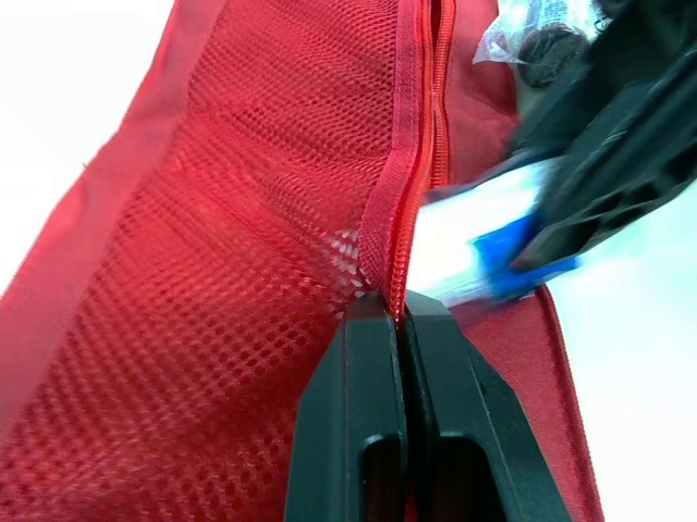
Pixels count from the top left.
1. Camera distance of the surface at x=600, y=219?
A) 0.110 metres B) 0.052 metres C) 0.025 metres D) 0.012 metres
A) 0.110 metres
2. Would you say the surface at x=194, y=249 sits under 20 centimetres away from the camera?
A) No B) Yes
B) Yes
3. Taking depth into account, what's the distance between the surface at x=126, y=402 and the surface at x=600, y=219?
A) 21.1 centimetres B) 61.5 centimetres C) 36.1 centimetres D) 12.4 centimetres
D) 12.4 centimetres
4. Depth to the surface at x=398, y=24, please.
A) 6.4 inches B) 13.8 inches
A) 6.4 inches
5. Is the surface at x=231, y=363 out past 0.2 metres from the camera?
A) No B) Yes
A) No
